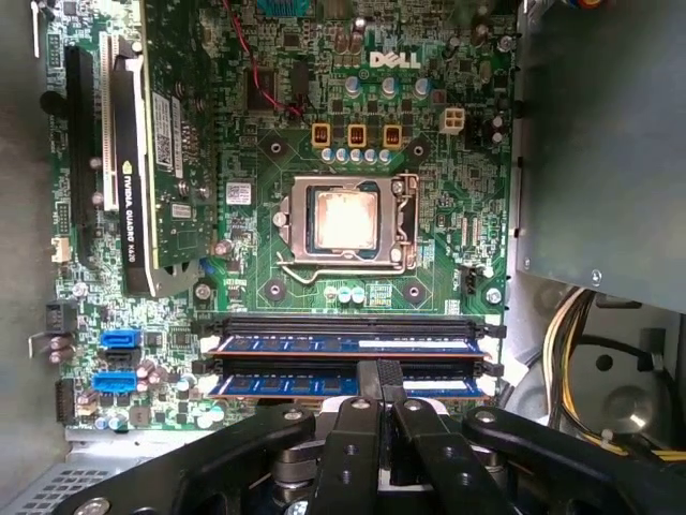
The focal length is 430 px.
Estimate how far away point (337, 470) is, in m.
0.085
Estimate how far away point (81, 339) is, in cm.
23.1
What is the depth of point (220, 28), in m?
0.218
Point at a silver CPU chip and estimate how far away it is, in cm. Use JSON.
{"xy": [346, 215], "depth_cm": 22.2}
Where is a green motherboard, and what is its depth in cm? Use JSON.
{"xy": [327, 163], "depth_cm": 22.3}
